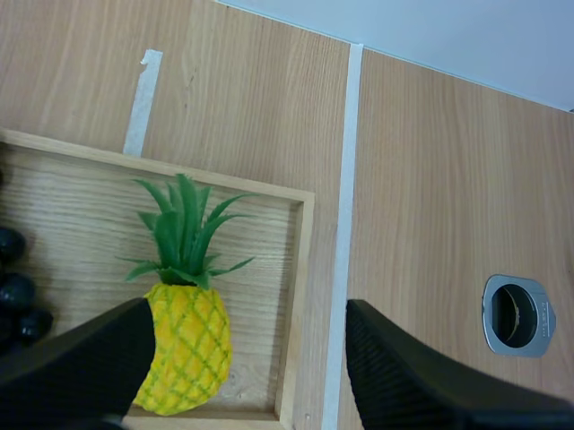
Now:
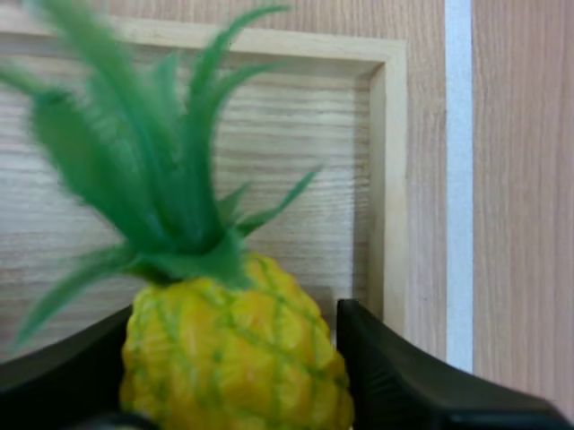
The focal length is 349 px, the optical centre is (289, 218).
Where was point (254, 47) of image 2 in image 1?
[242, 187]
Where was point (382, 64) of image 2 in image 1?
[302, 202]
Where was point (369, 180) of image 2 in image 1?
[292, 257]
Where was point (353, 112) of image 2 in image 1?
[287, 221]
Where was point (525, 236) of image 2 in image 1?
[375, 296]
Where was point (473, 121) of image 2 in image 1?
[351, 231]
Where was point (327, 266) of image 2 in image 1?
[265, 300]
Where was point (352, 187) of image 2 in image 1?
[282, 259]
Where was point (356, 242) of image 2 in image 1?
[282, 289]
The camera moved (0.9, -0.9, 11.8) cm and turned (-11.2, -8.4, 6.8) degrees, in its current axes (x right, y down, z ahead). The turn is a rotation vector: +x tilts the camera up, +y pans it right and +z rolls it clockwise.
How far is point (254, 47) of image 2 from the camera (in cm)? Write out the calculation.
Same point in image 1: (242, 187)
Lens distortion: small
With the camera's turn undone = (242, 187) rotated by (11.2, 8.4, -6.8) degrees = (285, 120)
Disparity in y = 120 - 47 = 73 px
Pixels from centre = 120 - 218 = -98 px
Depth = (focal length · move down - pixels from centre · move ahead) / disparity = (349 · (-0.9) - (-98) · 11.8) / 73 = (-314.1 - (-1156.4)) / 73 = 842.3 / 73 = 11.5 cm
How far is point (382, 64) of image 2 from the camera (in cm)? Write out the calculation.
Same point in image 1: (302, 202)
Lens distortion: small
With the camera's turn undone = (302, 202) rotated by (11.2, 8.4, -6.8) degrees = (349, 127)
Disparity in y = 127 - 64 = 63 px
Pixels from centre = 127 - 218 = -91 px
Depth = (focal length · move down - pixels from centre · move ahead) / disparity = (349 · (-0.9) - (-91) · 11.8) / 63 = (-314.1 - (-1073.8)) / 63 = 759.7 / 63 = 12.1 cm
